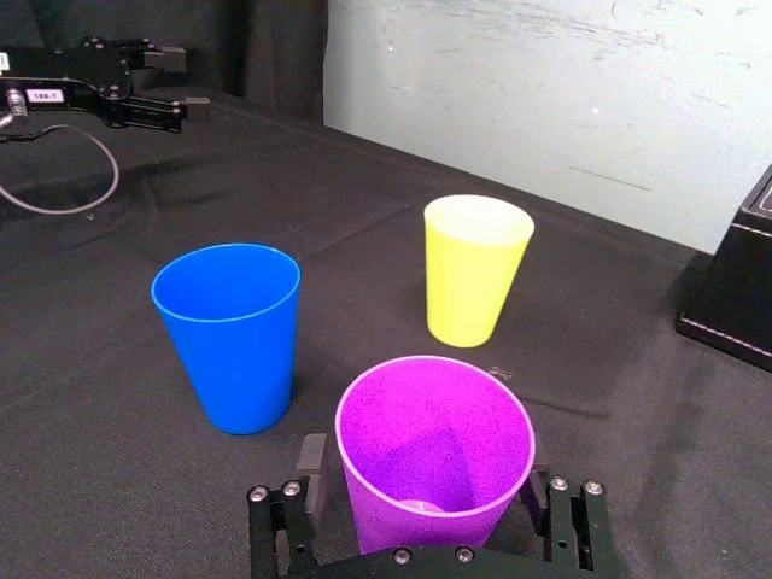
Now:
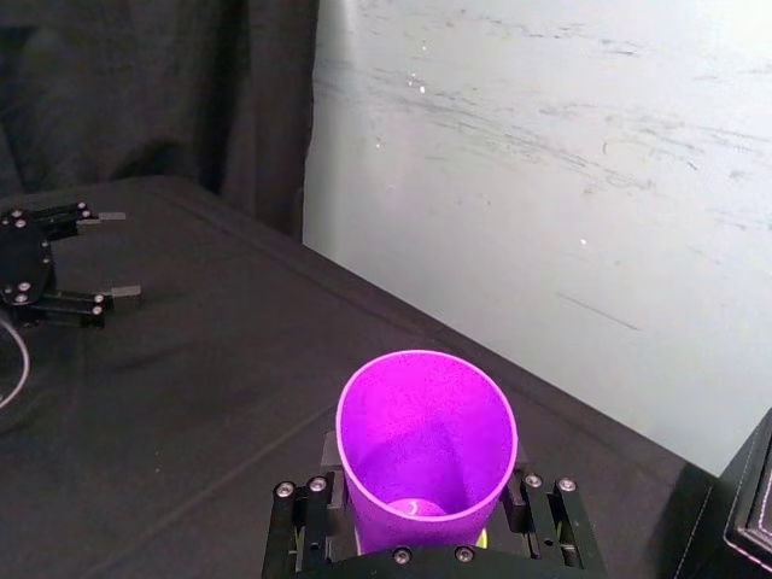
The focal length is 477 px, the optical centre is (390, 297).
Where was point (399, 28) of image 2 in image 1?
out of view
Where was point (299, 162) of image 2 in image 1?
[317, 66]
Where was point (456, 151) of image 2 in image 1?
[468, 40]
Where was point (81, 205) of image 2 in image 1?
[145, 40]
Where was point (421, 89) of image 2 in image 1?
out of view
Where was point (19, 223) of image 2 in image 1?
[98, 46]
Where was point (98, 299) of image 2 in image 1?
[175, 104]
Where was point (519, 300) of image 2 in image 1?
[534, 181]
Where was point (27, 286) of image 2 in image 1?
[116, 88]
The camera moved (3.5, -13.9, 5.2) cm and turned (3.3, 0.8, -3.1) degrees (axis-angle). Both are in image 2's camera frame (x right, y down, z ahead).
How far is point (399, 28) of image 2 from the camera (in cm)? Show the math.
Same point in image 1: out of view, so can't triangulate
Depth ≈ 73.9 cm
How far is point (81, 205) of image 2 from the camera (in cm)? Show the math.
Same point in image 1: (145, 40)
Lens distortion: small
Corrected for the turn = (145, 40) rotated by (-3.3, -0.8, 3.1) degrees = (157, 60)
Disparity in y = 60 − 205 = -145 px
Pixels from centre = 60 − 297 = -237 px
Depth = (focal length × move down − pixels from centre × move ahead) ÷ disparity = (477 × (-13.9) − (-237) × 5.2) ÷ (-145) = (-6630.3 − (-1232.4)) ÷ (-145) = -5397.9 ÷ (-145) = 37.2 cm
